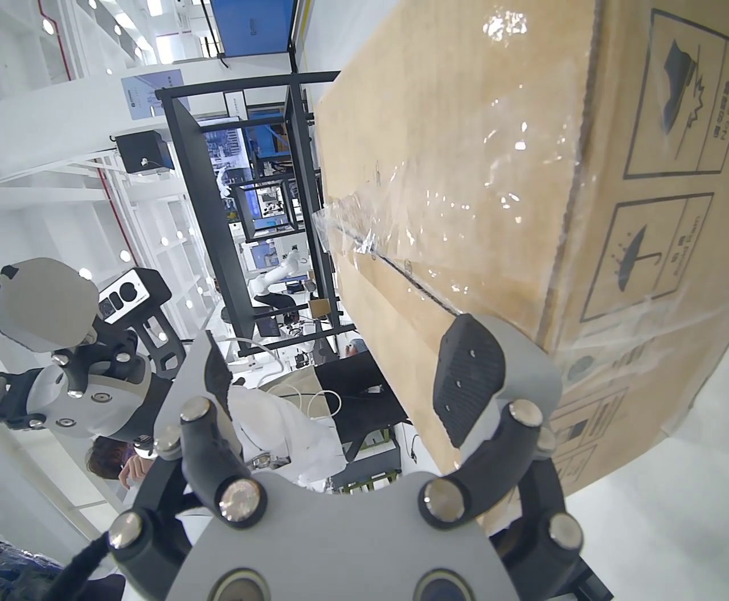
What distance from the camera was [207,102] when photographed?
125.70 inches

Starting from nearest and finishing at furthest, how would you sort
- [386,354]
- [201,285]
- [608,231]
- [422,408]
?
[608,231] → [422,408] → [386,354] → [201,285]

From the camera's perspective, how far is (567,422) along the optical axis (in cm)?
10.3

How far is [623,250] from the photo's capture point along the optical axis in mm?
66

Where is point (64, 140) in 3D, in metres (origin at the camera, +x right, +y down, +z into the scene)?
(-3.177, -1.809, 2.701)

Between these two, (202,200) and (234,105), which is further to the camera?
(234,105)

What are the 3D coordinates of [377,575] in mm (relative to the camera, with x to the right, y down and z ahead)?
(4, 46, 45)

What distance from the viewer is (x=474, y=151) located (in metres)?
0.084

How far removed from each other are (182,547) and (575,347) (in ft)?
0.389

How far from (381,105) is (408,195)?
49mm

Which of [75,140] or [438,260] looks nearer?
[438,260]

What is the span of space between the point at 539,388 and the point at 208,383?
0.335ft

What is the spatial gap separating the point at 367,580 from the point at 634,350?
11.4cm

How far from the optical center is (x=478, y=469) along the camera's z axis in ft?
0.202

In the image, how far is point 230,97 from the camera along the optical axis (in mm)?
3215

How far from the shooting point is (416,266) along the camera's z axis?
141 mm

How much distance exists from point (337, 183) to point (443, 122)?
169 mm

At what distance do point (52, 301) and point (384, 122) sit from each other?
8.03 inches

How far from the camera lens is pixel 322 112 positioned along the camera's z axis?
241 mm

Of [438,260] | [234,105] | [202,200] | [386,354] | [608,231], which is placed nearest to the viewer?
[608,231]

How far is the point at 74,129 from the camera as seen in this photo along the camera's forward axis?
2.706m

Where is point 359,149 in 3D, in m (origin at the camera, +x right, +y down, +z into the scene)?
(0.003, -0.101, 0.177)

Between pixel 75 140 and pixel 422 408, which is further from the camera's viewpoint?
pixel 75 140
